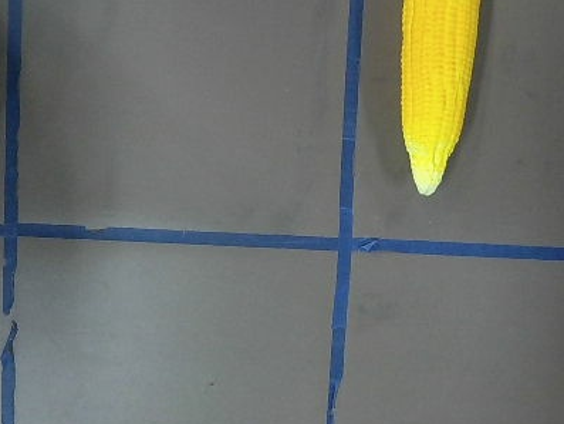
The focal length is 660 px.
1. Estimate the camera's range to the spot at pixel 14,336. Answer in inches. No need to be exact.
about 19in
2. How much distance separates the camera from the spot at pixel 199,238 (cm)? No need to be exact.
about 48cm
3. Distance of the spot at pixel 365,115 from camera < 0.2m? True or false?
false
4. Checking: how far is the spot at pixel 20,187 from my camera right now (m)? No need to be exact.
about 0.48m
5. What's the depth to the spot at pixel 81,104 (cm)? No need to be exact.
about 48cm
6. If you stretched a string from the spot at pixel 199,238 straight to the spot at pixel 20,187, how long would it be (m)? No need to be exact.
about 0.13m
